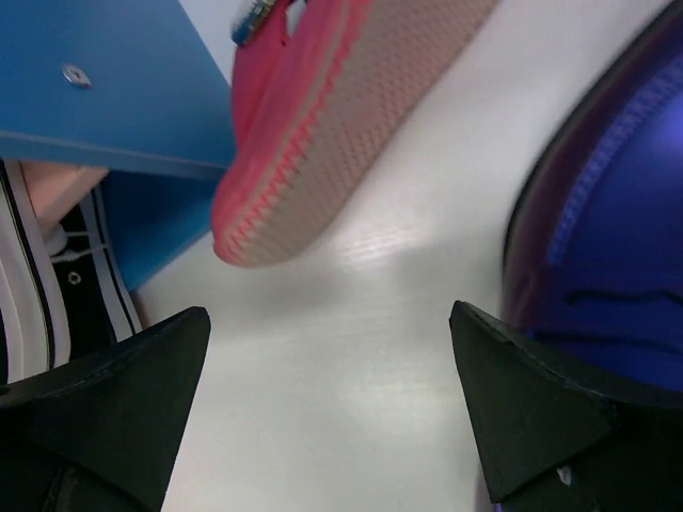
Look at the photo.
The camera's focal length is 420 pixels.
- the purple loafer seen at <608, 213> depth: 17.7 cm
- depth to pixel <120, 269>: 33.9 cm
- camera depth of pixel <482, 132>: 24.4 cm
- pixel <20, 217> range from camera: 16.6 cm
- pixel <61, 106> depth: 15.3 cm
